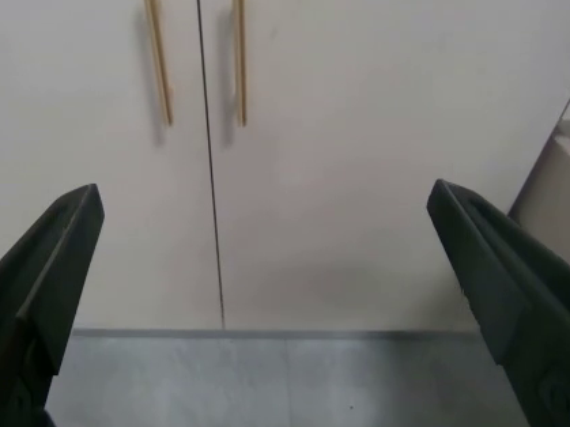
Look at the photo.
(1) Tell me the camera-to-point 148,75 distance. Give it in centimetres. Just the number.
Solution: 44.9
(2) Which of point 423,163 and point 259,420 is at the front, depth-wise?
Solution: point 423,163
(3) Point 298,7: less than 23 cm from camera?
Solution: nope
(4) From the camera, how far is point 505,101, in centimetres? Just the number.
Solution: 51.5
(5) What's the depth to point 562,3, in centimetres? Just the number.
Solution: 44.5
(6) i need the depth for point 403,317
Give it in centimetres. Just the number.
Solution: 79.4
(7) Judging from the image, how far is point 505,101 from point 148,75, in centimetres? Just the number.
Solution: 38.9
